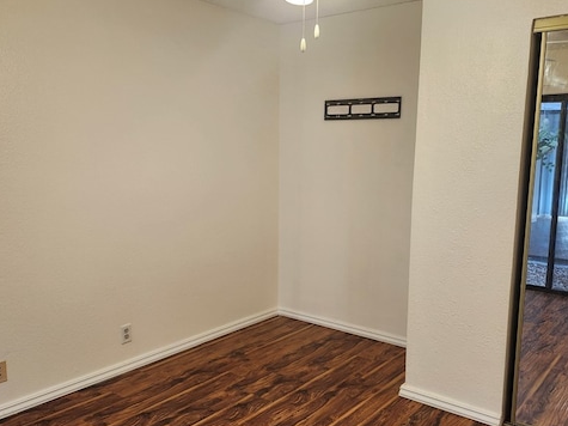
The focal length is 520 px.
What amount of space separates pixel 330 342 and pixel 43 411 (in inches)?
77.8

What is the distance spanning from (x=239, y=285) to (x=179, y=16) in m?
2.03

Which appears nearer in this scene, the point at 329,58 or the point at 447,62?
the point at 447,62

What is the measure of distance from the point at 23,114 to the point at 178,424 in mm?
1835

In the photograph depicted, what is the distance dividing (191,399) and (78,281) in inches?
38.0

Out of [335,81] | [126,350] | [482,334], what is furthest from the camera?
[335,81]

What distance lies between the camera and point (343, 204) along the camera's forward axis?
4.07 meters

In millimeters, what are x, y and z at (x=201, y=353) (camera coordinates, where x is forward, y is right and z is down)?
(3671, -587, 1003)

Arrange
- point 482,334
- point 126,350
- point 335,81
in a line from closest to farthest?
point 482,334 → point 126,350 → point 335,81

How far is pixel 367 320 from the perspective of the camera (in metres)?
4.01

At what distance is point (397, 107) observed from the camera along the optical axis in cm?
370

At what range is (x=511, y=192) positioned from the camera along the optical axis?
8.48 ft

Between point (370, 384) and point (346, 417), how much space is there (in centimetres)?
44

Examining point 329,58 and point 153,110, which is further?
point 329,58

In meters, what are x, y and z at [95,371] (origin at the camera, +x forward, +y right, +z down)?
(3.21, -1.17, 0.98)

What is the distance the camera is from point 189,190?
12.1ft

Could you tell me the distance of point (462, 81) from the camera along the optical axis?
270 cm

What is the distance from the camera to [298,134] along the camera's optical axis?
4.28 metres

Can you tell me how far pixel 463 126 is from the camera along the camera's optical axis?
8.90 ft

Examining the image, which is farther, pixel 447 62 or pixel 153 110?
pixel 153 110

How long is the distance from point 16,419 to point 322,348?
1987 millimetres

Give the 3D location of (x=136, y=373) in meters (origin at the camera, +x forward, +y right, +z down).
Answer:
(3.34, -0.95, 1.04)

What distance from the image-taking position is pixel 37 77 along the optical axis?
9.25 ft
